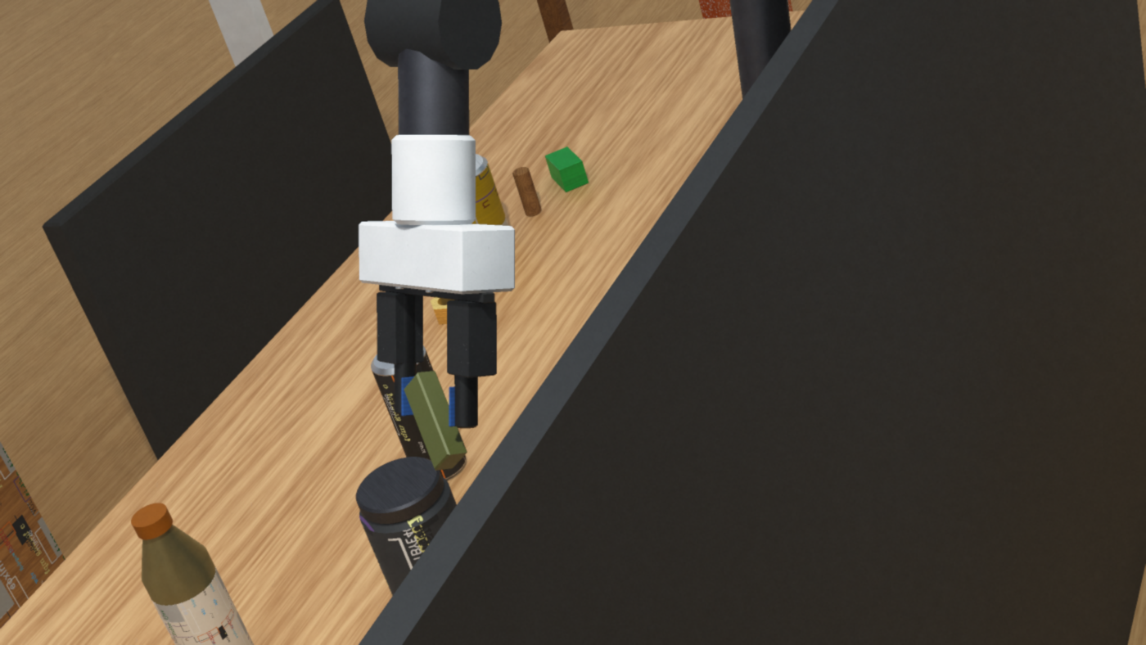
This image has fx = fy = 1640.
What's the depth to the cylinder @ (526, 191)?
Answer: ~1.96 m
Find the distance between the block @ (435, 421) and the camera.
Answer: ~1.03 m
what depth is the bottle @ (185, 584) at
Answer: ~1.31 m
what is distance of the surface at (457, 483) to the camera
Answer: ~1.54 m
